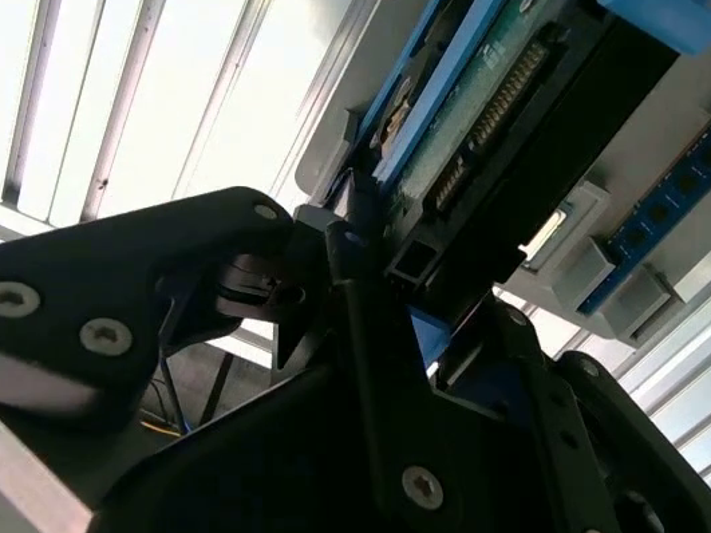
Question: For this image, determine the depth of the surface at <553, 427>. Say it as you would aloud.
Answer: three inches

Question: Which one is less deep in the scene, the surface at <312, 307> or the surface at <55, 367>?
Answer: the surface at <55, 367>

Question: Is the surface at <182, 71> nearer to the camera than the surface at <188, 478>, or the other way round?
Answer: the surface at <188, 478>

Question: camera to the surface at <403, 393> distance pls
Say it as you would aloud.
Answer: three inches

